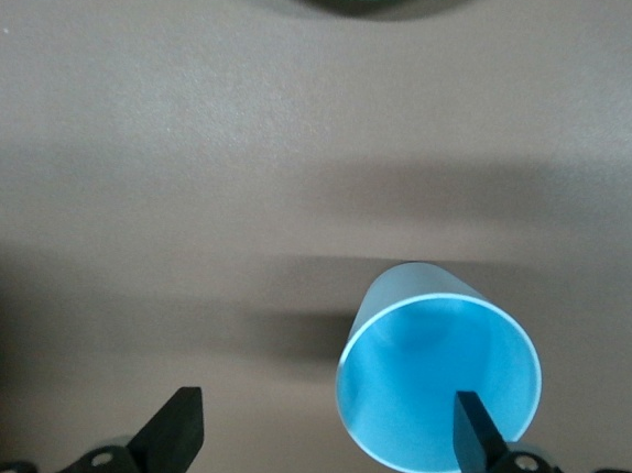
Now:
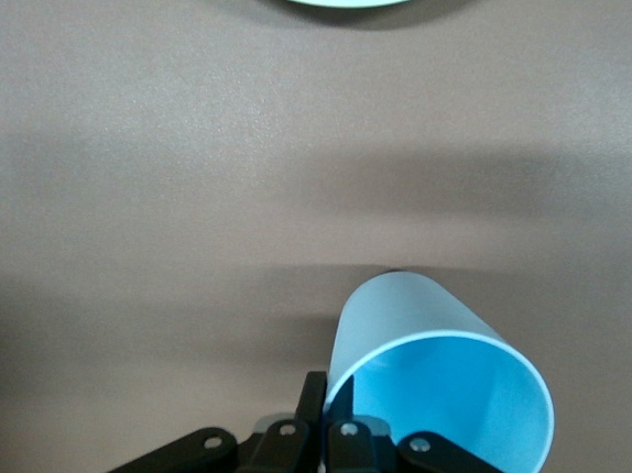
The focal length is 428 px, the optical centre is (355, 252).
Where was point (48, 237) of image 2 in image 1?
[83, 214]
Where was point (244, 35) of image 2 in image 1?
[268, 26]
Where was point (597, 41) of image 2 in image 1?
[596, 31]
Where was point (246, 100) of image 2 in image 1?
[268, 86]
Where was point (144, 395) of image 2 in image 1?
[169, 365]
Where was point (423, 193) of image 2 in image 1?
[432, 173]
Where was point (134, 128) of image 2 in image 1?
[165, 112]
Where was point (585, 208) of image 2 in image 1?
[584, 188]
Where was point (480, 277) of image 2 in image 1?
[485, 254]
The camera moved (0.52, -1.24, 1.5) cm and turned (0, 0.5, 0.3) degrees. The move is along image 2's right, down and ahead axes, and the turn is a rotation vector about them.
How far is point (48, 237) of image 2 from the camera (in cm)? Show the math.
In image 1: (83, 214)
Lens distortion: small
Corrected for the turn = (83, 214) rotated by (0, -0.5, -0.3) degrees = (78, 215)
Parallax in x = 78 − 48 = 30 px
Pixels from centre = 78 − 355 = -277 px
Depth = (focal length × move right − pixels from centre × move ahead) ÷ parallax = (428 × 0.52 − (-277) × 1.5) ÷ 30 = (222.56 − (-415.5)) ÷ 30 = 638.06 ÷ 30 = 21.3 cm
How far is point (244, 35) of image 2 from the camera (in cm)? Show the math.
In image 1: (268, 26)
Lens distortion: small
Corrected for the turn = (268, 26) rotated by (0, -0.5, -0.3) degrees = (263, 26)
Parallax in x = 263 − 244 = 19 px
Pixels from centre = 263 − 355 = -92 px
Depth = (focal length × move right − pixels from centre × move ahead) ÷ parallax = (428 × 0.52 − (-92) × 1.5) ÷ 19 = (222.56 − (-138)) ÷ 19 = 360.56 ÷ 19 = 19.0 cm
